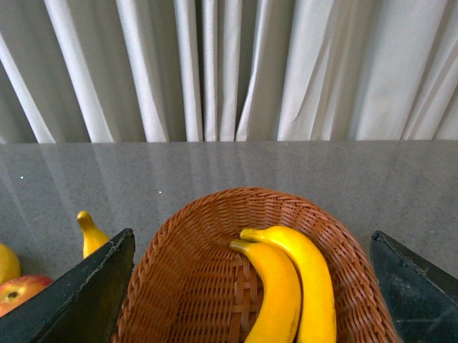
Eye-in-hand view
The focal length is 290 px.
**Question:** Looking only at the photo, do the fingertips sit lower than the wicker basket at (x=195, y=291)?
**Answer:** no

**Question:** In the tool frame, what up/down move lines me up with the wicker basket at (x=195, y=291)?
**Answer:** 21.5 centimeters down

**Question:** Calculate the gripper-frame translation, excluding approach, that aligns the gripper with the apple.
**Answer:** 21.7 centimeters to the left, 16.9 centimeters down

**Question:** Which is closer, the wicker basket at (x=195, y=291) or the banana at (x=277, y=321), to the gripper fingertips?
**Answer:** the banana

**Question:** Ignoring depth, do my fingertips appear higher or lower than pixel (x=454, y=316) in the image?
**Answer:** higher

